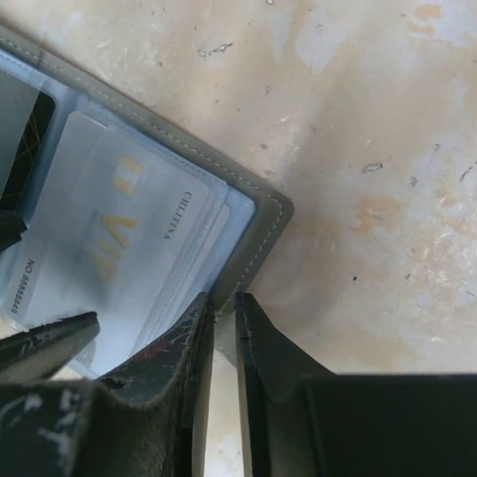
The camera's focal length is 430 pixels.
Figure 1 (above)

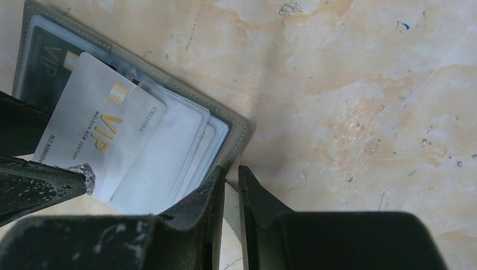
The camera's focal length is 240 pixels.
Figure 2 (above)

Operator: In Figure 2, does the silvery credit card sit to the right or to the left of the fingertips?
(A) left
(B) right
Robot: (A)
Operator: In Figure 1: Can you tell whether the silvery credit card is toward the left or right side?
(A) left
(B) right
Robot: (A)
